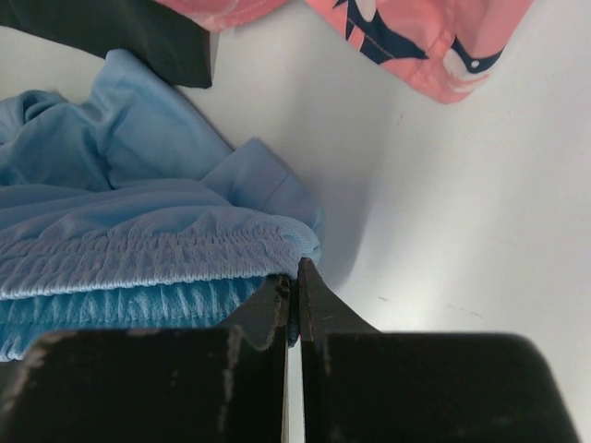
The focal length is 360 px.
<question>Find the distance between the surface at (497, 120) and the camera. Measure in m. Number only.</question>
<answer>0.228</answer>
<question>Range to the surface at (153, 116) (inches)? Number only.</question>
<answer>11.1</answer>
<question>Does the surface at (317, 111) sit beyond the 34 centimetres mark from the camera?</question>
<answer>no</answer>
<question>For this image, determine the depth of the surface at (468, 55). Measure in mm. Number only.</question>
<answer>182</answer>
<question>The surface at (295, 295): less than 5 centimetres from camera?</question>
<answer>no</answer>
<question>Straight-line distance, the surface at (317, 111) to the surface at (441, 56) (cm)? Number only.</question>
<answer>8.8</answer>
